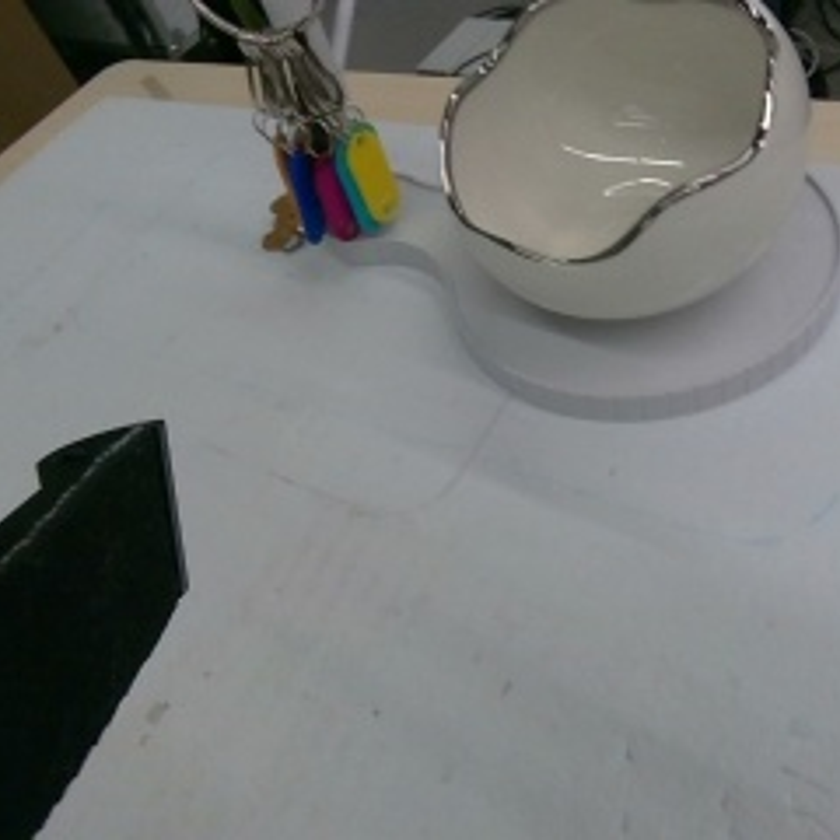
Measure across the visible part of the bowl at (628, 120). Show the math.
Real size ≈ 13.0 cm
Opposite edges: (442, 159), (803, 159)
Size in the image = 803 - 442 = 361 px
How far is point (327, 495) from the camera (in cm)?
31.1
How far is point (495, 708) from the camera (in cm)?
24.3
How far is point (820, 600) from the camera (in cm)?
23.8
